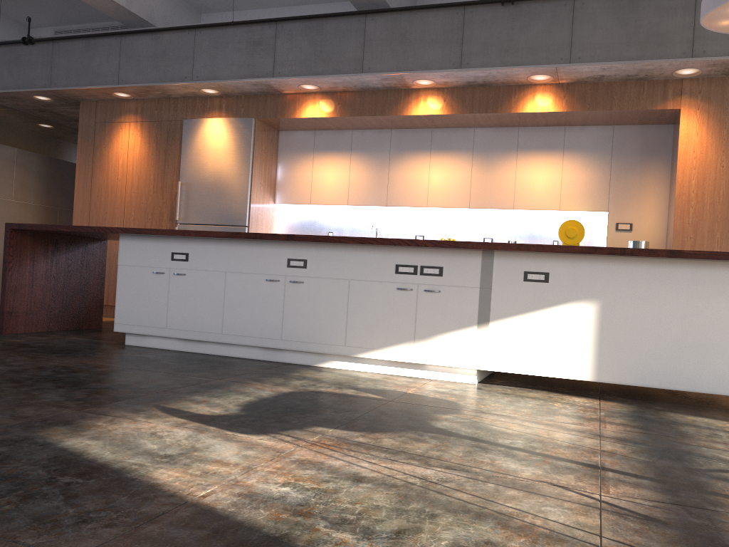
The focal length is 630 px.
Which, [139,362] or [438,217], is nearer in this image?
[139,362]

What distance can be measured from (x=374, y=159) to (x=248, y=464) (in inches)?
221

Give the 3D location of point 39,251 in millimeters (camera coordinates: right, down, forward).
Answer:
(-3198, -329, 5730)

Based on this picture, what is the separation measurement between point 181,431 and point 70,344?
120 inches

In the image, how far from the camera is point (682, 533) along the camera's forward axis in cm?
176

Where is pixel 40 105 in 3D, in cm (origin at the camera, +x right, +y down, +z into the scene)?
(-468, -242, 839)

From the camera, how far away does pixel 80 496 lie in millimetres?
1751

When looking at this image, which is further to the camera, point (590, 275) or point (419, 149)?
point (419, 149)

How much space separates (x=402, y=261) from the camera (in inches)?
175

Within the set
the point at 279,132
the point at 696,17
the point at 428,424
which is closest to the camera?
the point at 428,424

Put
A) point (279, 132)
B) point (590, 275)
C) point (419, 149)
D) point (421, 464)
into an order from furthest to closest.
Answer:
1. point (279, 132)
2. point (419, 149)
3. point (590, 275)
4. point (421, 464)

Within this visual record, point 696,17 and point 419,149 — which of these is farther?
point 419,149

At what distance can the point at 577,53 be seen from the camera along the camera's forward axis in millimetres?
5650

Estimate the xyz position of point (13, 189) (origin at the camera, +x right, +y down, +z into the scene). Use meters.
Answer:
(-5.06, -1.30, 8.44)

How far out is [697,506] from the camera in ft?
6.61

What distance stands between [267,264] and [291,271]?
0.21 metres

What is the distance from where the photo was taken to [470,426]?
117 inches

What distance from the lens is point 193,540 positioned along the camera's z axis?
1.52 meters

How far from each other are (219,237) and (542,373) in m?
2.55

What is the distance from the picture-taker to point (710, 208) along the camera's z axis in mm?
5731

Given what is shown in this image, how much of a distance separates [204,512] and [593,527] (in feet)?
3.53

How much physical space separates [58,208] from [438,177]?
18.9 ft

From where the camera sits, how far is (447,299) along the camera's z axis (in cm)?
433
